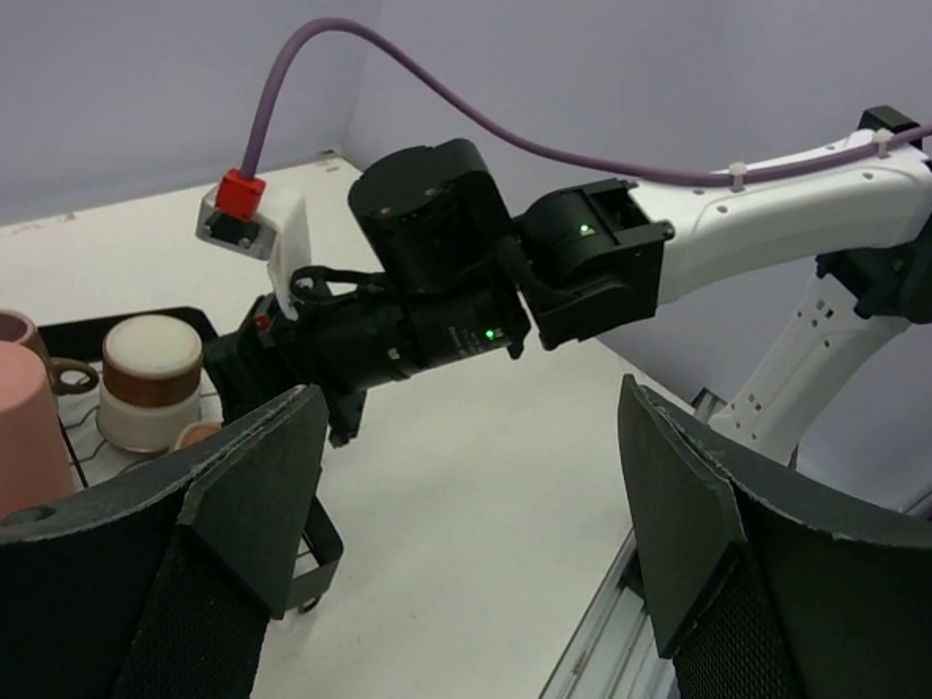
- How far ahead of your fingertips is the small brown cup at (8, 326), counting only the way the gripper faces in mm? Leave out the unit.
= 204
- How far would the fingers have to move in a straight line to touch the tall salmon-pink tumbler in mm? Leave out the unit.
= 356
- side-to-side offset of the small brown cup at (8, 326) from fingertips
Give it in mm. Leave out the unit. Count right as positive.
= -332
